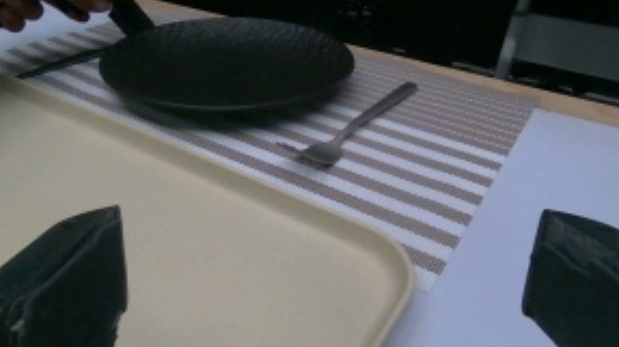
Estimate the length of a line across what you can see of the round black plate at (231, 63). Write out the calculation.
Physical size ≈ 20.3 cm
Edges: (100, 64), (352, 64)
Apparent size = 352 - 100 = 252 px
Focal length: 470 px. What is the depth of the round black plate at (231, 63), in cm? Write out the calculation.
Distance from the camera = focal length · physical size / apparent size = 470 · 20.3 / 252 = 37.9 cm
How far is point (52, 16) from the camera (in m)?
0.548
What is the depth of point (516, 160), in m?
0.312
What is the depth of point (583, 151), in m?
0.324
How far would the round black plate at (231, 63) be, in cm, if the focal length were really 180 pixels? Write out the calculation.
Distance from the camera = focal length · physical size / apparent size = 180 · 20.3 / 252 = 14.5 cm
